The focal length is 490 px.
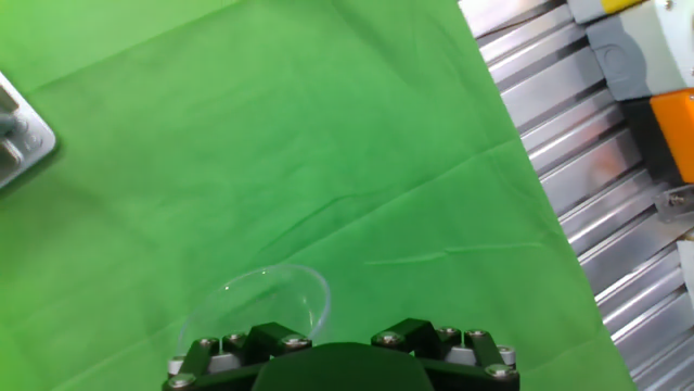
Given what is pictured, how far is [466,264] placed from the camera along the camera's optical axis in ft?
1.277

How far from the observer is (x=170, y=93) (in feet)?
1.107

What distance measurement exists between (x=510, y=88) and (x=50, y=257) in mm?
357

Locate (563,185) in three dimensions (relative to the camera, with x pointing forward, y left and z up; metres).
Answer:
(0.410, -0.177, 0.005)

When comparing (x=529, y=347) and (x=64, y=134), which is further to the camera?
(x=529, y=347)

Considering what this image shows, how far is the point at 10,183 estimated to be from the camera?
0.318 m

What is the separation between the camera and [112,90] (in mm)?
329

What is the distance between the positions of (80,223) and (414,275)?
240 millimetres

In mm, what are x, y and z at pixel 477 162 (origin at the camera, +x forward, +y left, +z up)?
(387, -100, 23)

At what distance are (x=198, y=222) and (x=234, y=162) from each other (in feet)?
0.160

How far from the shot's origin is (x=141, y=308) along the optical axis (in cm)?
33.9

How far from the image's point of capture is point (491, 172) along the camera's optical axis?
0.390 m

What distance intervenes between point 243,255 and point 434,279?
0.486ft

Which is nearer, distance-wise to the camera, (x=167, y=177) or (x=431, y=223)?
(x=167, y=177)

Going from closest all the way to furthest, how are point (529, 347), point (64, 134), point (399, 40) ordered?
1. point (64, 134)
2. point (399, 40)
3. point (529, 347)

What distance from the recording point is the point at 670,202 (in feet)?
1.402

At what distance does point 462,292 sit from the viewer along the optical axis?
0.389 m

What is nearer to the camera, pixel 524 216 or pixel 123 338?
pixel 123 338

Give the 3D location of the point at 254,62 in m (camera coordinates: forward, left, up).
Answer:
(0.348, 0.068, 0.091)

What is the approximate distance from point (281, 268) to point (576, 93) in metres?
0.279

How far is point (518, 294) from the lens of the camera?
15.68 inches

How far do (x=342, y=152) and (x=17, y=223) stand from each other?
0.221 meters

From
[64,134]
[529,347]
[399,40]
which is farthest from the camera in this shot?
[529,347]
